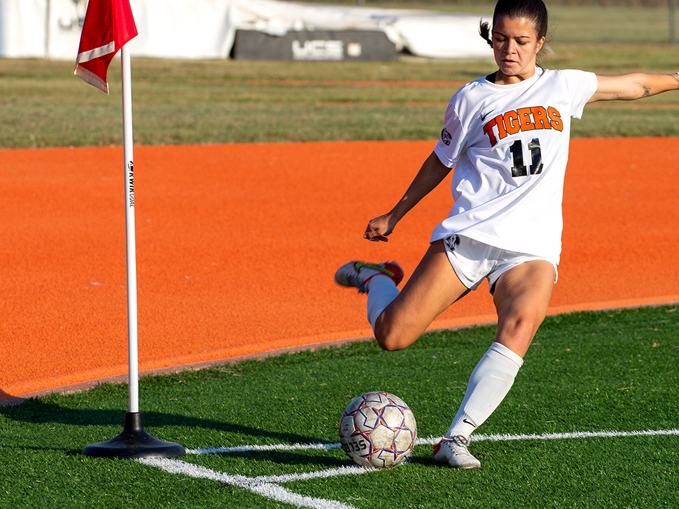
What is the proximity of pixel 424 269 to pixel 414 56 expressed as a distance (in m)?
46.2

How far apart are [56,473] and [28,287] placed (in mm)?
7201

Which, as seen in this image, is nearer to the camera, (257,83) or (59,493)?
(59,493)

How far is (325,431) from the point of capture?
10835mm

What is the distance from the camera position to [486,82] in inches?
394

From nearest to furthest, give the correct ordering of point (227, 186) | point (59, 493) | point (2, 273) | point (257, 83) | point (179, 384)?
point (59, 493) < point (179, 384) < point (2, 273) < point (227, 186) < point (257, 83)

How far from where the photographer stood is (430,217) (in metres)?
22.1

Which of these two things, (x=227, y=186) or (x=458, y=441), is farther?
(x=227, y=186)

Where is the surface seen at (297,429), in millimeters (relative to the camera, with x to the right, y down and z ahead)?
(-179, 746, 10862)

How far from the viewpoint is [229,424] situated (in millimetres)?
10989

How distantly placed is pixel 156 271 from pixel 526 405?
22.0 ft

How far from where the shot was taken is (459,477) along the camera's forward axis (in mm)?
9451

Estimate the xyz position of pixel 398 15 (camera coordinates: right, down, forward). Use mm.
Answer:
(1343, -5413, 57381)

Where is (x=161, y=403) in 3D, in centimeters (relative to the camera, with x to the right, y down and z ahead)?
(-82, 69, 1178)

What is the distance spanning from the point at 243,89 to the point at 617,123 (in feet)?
30.4

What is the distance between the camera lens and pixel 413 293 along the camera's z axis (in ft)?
32.6

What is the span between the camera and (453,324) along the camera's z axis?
15.0 m

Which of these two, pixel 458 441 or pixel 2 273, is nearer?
pixel 458 441

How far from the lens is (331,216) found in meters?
22.2

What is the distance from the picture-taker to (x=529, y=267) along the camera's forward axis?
9670mm

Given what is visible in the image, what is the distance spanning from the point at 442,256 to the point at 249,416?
1.72m

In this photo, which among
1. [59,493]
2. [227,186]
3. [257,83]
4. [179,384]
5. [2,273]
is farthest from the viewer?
[257,83]

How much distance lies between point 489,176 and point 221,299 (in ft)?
21.8
